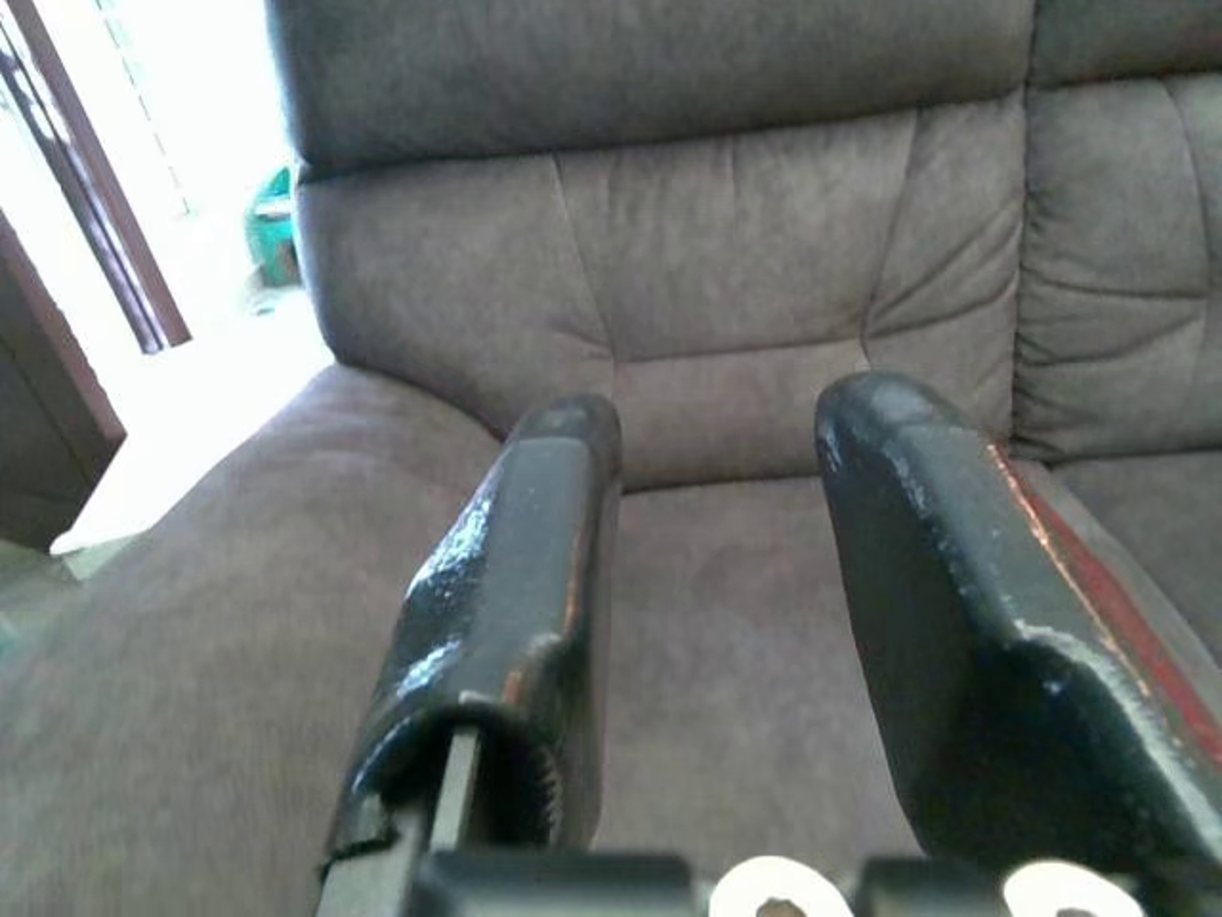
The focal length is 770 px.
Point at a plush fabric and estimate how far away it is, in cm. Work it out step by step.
Position in the image: (392, 81)
Edge pixels: (287, 86), (1014, 86)
Span in pixels = 1014 - 287 = 727 px
Physical span ≈ 64.6 cm
Distance = focal length × physical span / span in pixels = 770 × 64.6 / 727 = 68.4 cm
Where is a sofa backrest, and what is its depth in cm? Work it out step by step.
Position in the image: (694, 211)
Edge pixels: (302, 243), (1018, 243)
Span in pixels = 1018 - 302 = 716 px
Physical span ≈ 66.5 cm
Distance = focal length × physical span / span in pixels = 770 × 66.5 / 716 = 71.5 cm
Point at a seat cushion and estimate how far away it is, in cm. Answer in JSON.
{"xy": [745, 753], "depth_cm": 45.3}
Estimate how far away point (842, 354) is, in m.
0.697
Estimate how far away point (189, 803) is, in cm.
36.6
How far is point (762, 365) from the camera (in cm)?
69.7
